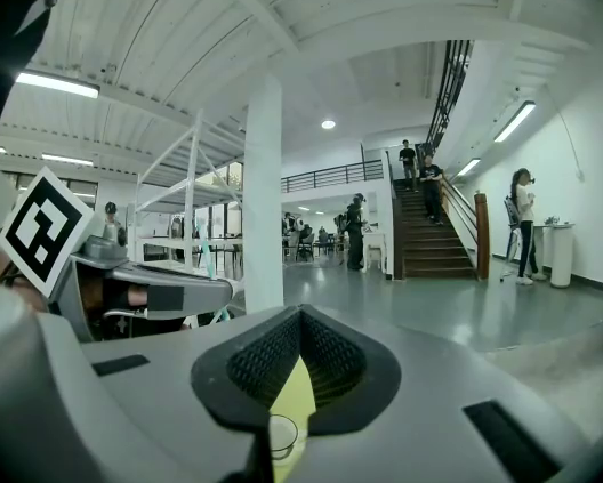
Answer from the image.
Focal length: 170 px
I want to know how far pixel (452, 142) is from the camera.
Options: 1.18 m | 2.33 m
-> 2.33 m
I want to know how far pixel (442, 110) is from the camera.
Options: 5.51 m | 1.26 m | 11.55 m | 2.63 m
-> 2.63 m
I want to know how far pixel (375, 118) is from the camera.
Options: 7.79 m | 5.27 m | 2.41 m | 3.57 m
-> 5.27 m
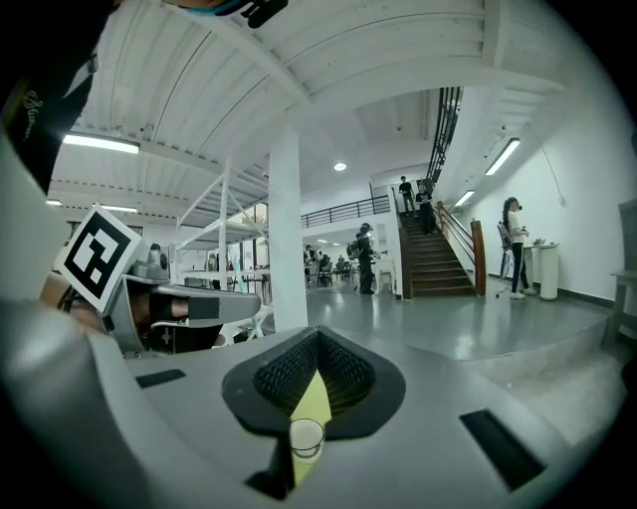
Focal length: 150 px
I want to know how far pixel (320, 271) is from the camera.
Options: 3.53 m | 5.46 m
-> 5.46 m
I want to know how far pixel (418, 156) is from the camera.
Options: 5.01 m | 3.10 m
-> 5.01 m
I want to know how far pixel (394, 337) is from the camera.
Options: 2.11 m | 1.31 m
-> 1.31 m
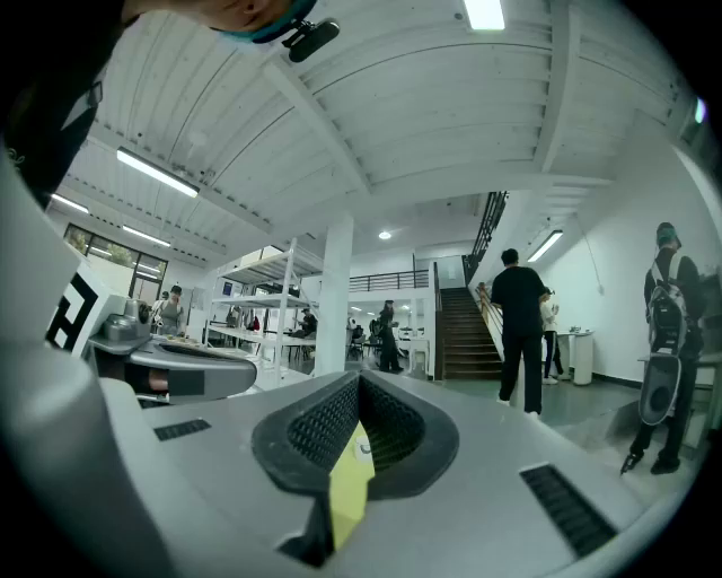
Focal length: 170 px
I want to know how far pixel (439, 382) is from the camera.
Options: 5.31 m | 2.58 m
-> 2.58 m
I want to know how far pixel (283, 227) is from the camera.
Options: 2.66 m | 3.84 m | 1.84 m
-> 2.66 m
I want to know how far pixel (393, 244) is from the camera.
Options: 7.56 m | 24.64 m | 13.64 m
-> 7.56 m
